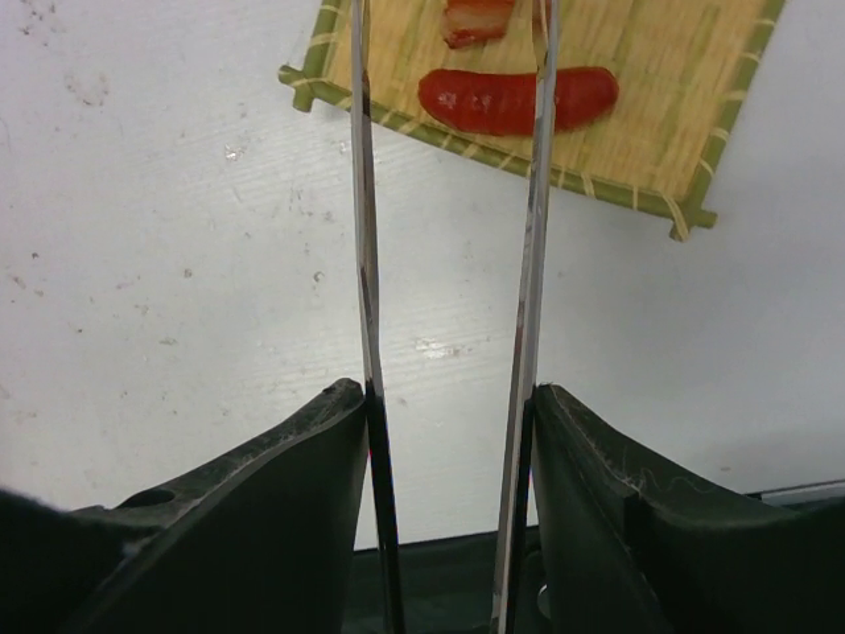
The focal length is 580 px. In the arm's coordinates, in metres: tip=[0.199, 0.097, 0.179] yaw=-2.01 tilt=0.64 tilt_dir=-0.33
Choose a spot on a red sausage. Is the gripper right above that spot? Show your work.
Red sausage: at (483, 105)
Spot straight below the gripper: (476, 274)
Gap right in the image ≈ 0.004 m
Gap up in the image ≈ 0.086 m
Image right, in the arm's axes = (cos(yaw), sin(yaw)) = (cos(-2.01), sin(-2.01)) = (-0.425, -0.905)
Image up, in the arm's axes = (-sin(yaw), cos(yaw)) = (0.905, -0.425)
Move = gap right × image right + gap up × image up = 0.004 × (-0.425, -0.905) + 0.086 × (0.905, -0.425) = (0.076, -0.040) m
Goal = tip + move = (0.199, 0.097) + (0.076, -0.040) = (0.275, 0.057) m
Distance to move = √(0.076² + (-0.040)²) = 0.086 m
Lined up (within 0.02 m)? 0.086 ≥ 0.02, so no
